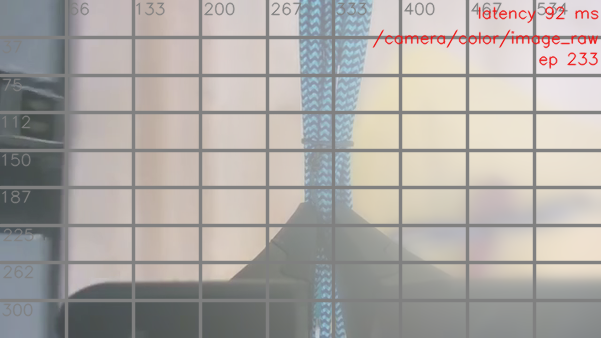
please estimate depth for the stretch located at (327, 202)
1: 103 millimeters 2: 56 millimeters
1

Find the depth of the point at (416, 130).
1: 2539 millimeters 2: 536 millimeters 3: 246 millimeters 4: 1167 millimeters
3

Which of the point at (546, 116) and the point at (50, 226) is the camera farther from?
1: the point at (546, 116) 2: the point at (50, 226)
2

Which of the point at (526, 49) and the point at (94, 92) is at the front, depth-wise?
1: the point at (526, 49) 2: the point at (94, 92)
1

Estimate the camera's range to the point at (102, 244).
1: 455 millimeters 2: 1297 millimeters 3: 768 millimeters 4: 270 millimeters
4

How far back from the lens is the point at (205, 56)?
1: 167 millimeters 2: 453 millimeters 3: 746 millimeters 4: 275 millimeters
4

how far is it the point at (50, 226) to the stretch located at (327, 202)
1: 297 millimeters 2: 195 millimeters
1

